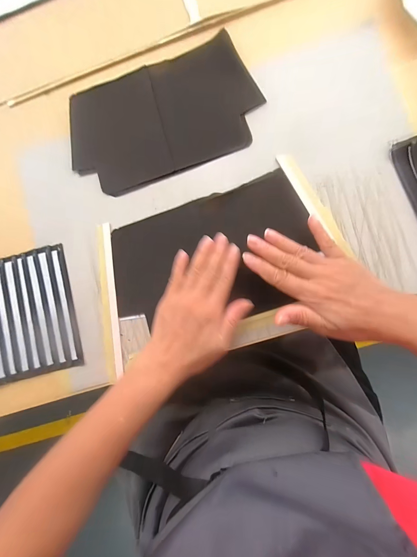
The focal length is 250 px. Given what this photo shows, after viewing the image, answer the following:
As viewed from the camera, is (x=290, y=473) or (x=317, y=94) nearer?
(x=290, y=473)

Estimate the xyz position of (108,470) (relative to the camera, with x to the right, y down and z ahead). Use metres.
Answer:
(-0.099, 0.189, 0.248)

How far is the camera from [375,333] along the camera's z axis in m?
0.25

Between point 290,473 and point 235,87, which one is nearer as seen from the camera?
point 290,473

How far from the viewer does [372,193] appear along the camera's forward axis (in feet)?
1.06

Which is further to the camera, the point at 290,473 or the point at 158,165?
the point at 158,165

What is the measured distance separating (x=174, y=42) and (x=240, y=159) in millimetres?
205

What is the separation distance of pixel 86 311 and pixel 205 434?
0.792 ft

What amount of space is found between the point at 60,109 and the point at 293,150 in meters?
0.35

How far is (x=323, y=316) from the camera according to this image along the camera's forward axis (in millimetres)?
259

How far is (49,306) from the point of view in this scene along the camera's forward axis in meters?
0.35

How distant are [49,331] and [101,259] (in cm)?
12.3

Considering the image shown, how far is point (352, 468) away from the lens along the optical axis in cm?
22.5

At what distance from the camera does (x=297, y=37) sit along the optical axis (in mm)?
345

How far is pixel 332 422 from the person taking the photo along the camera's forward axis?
352 mm

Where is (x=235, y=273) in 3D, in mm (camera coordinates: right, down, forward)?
(32, -6, 308)

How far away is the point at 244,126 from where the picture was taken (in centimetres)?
35.0

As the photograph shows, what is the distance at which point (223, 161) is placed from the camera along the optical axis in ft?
1.15

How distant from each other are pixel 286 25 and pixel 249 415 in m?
0.54

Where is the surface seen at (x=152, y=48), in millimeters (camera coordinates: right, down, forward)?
(-82, -339, 373)

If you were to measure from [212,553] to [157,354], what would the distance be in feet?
0.52
